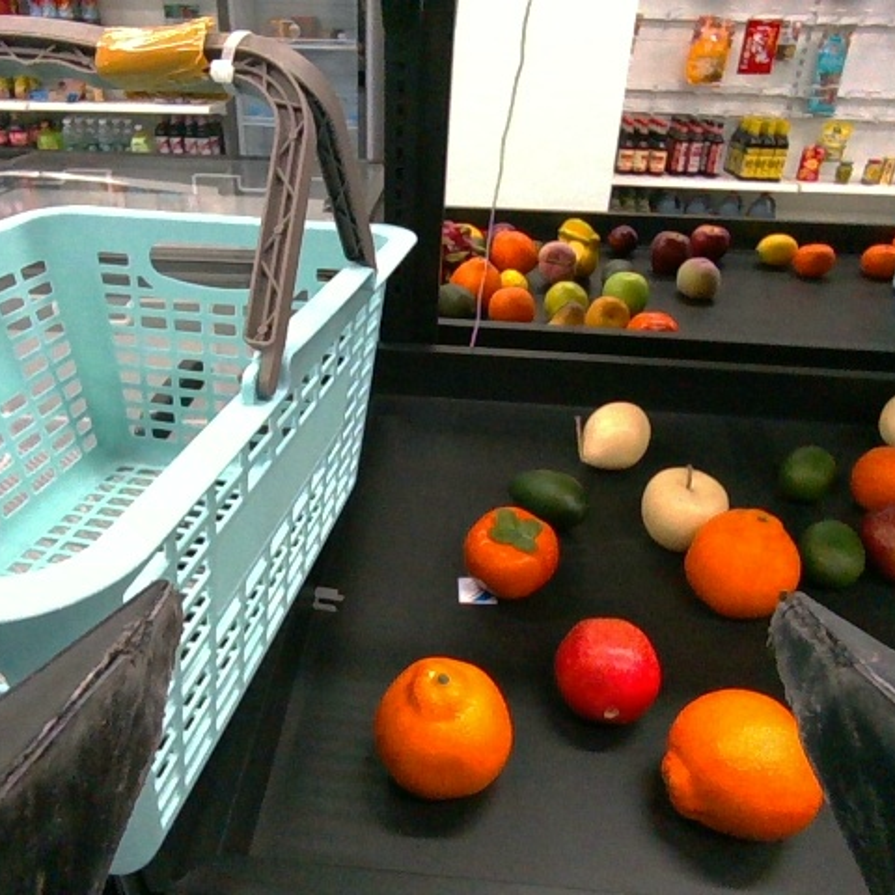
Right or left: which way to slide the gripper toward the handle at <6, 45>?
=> Left.
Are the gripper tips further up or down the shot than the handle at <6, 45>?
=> Down.
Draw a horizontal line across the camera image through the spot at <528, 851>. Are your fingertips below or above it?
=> Above.
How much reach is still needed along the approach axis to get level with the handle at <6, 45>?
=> 9.7 in.
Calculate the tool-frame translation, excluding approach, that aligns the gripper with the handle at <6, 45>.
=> Left: 6.4 in, then up: 2.5 in.
